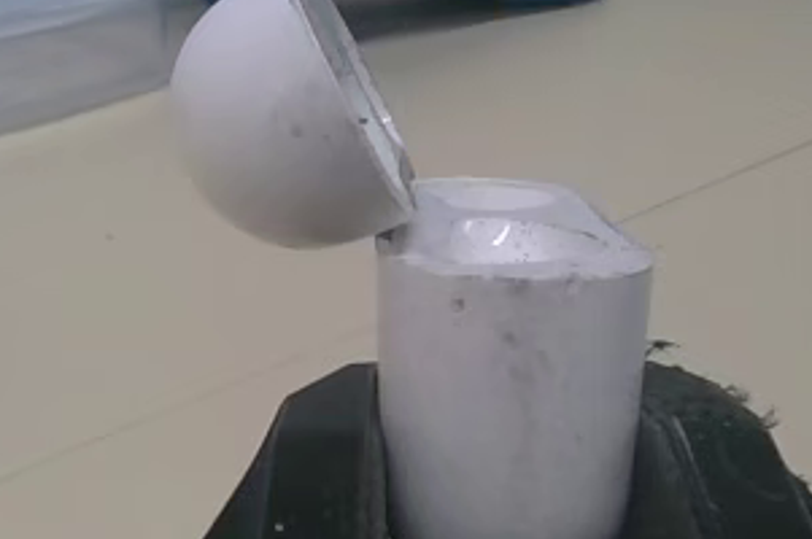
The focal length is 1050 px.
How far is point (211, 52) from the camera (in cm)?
7.4
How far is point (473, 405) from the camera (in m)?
0.07
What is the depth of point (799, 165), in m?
0.43
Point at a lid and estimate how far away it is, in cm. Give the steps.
Pixel: (290, 144)
Endpoints: (221, 0), (337, 241)
Span in the image = √((337 − 221)² + (241 − 0)²) = 267 px
Actual span ≈ 1.9 cm
Depth = focal length × actual span / span in the image = 1050 × 1.9 / 267 = 7.5 cm
